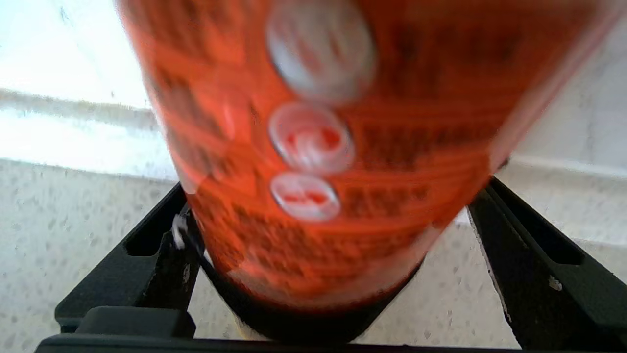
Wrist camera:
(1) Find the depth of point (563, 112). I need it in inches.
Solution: 5.8 inches
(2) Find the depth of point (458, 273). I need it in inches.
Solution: 6.7 inches
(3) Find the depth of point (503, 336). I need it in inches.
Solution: 6.2 inches
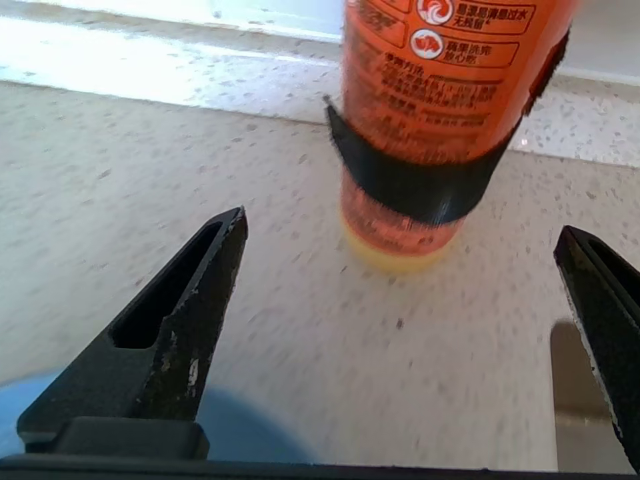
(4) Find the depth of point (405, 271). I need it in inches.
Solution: 8.1 inches
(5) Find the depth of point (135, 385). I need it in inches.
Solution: 2.8 inches
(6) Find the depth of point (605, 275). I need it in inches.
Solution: 3.4 inches
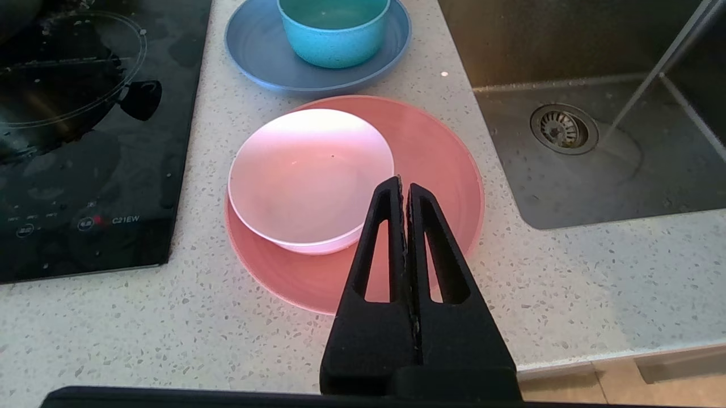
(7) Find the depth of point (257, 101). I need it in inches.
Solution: 15.2 inches
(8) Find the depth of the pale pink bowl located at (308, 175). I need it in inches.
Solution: 12.8 inches
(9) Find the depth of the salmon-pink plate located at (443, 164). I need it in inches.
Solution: 12.7 inches
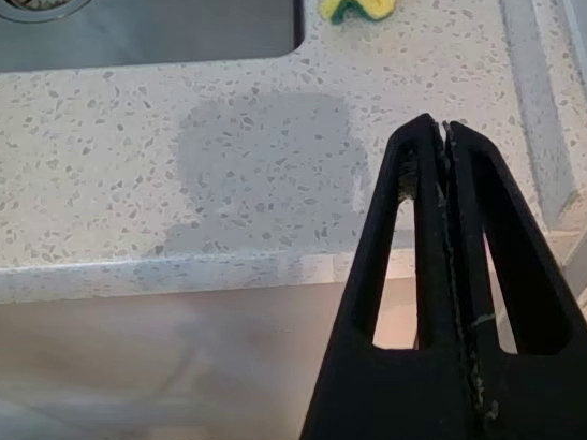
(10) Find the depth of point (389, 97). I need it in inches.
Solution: 12.2 inches
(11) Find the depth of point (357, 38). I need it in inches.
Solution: 12.8 inches
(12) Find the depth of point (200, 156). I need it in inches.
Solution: 12.0 inches
